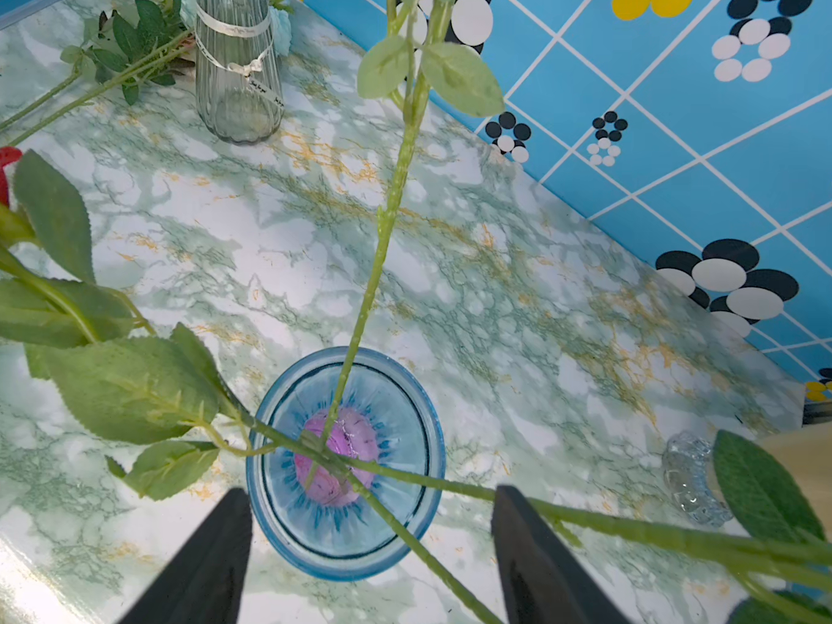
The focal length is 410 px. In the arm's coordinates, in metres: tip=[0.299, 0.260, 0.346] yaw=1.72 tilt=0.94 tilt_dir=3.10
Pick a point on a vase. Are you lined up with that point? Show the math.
Vase: at (226, 84)
Spot straight below the gripper: (300, 500)
Gap right in the picture: about -0.093 m
Gap up in the picture: about 0.366 m
Picture right, in the arm's axes = (cos(yaw), sin(yaw)) = (cos(1.72), sin(1.72)) = (-0.149, 0.989)
Picture up, in the arm's axes = (-sin(yaw), cos(yaw)) = (-0.989, -0.149)
Move = gap right * picture right + gap up * picture up = -0.093 * (-0.149, 0.989) + 0.366 * (-0.989, -0.149) = (-0.348, -0.147) m
New position = tip + move = (0.299, 0.260) + (-0.348, -0.147) = (-0.049, 0.113) m
Distance to move = sqrt((-0.348)^2 + (-0.147)^2) = 0.378 m
Lined up (within 0.02 m)? 0.378 >= 0.02, so no
